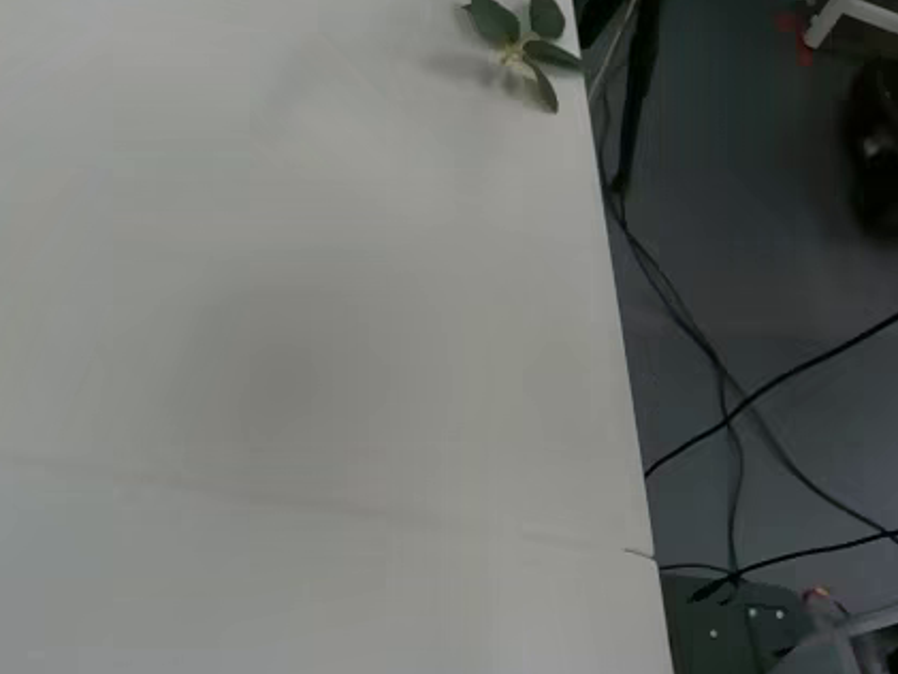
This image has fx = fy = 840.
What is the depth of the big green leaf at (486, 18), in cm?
62.3
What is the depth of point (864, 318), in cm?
183.3
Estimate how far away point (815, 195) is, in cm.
208.2
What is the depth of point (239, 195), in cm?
42.2
